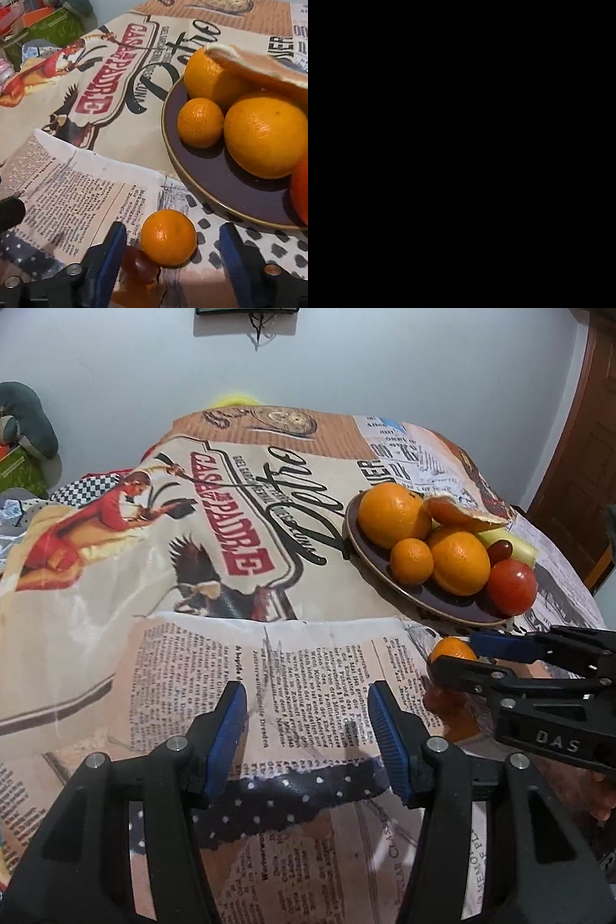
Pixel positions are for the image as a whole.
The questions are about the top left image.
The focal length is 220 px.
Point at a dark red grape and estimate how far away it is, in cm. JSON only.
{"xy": [139, 264], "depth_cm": 12.2}
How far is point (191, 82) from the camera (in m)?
0.17
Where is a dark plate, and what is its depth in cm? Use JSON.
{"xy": [213, 185], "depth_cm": 14.4}
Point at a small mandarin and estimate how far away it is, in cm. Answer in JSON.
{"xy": [200, 122], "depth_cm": 14.6}
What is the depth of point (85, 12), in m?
1.08
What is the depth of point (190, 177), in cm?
14.4
